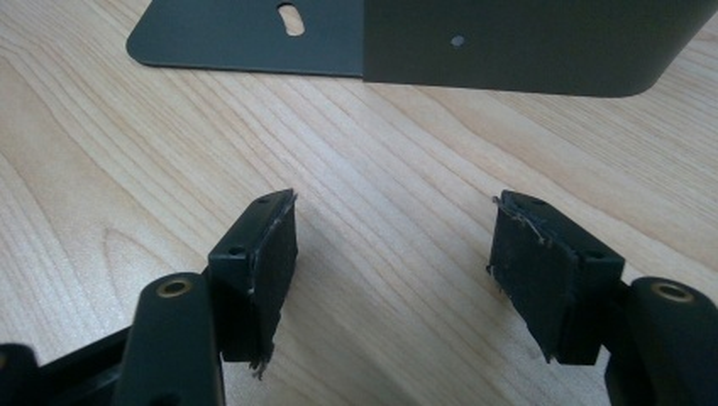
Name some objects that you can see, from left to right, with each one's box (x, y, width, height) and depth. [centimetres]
- black metal bracket: [127, 0, 591, 96], 12.5 cm
- black metal bracket: [488, 191, 230, 213], 5.3 cm

